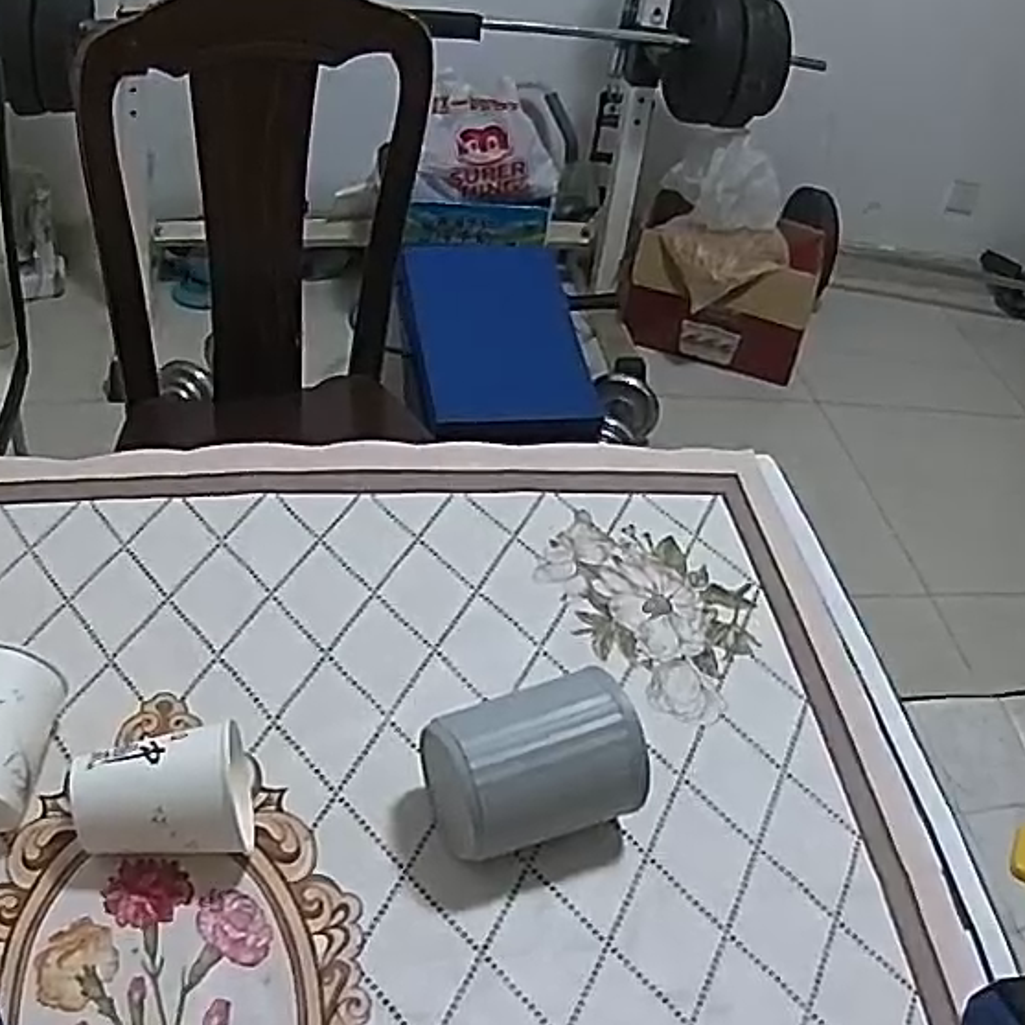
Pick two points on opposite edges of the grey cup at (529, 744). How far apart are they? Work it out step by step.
Actual size ≈ 7.8 cm
Endpoints: (514, 695), (558, 835)
Apparent size = √((558 - 514)² + (835 - 695)²) = 147 px
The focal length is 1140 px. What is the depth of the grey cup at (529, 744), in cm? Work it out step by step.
Distance from the camera = focal length × actual size / apparent size = 1140 × 7.8 / 147 = 60.5 cm
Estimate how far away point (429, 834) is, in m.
0.63
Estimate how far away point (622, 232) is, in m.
2.32
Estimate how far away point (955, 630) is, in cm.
190.9
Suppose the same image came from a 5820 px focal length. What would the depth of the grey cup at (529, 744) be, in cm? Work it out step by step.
Distance from the camera = focal length × actual size / apparent size = 5820 × 7.8 / 147 = 308.8 cm
